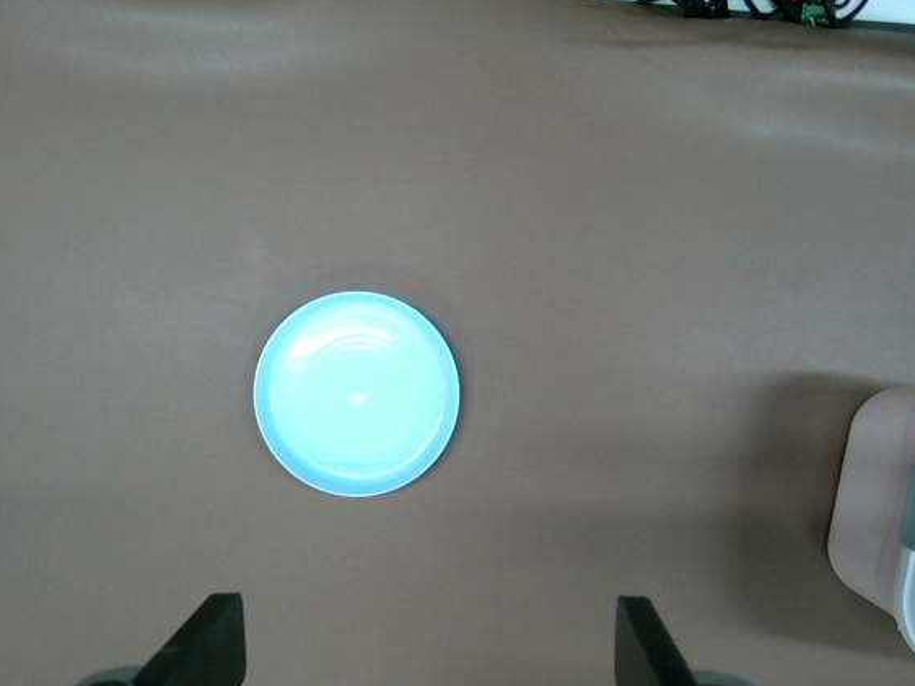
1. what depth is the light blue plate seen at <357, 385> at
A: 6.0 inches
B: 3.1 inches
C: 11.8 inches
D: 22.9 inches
D
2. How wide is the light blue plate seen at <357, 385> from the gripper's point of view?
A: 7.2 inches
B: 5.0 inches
A
